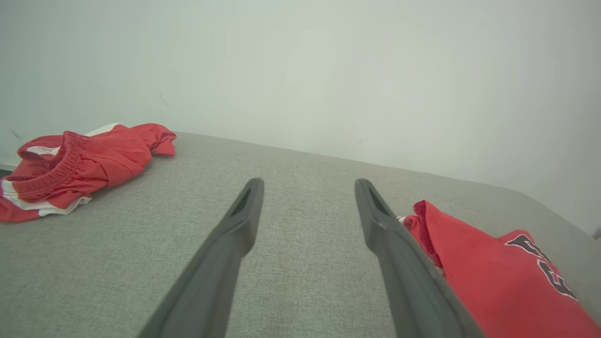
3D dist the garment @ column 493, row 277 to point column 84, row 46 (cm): 93
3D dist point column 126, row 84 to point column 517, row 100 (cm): 114
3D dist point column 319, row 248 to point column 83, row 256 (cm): 23
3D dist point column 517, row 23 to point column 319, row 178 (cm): 71
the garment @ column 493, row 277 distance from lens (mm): 233
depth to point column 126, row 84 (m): 0.61
